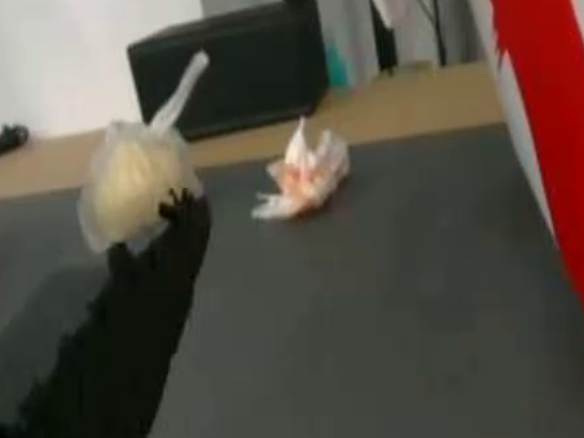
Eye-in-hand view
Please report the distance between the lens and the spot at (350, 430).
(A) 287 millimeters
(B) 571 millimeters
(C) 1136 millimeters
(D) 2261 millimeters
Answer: (A) 287 millimeters
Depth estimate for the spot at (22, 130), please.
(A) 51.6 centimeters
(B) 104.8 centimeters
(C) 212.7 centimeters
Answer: (B) 104.8 centimeters
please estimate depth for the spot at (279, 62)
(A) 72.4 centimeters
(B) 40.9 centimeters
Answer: (A) 72.4 centimeters
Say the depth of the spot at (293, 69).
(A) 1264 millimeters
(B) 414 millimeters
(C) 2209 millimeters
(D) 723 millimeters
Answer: (D) 723 millimeters
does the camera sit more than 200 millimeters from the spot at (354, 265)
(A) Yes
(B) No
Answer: (A) Yes
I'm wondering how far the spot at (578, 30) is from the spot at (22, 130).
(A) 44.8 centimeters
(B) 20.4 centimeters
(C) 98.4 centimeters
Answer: (C) 98.4 centimeters
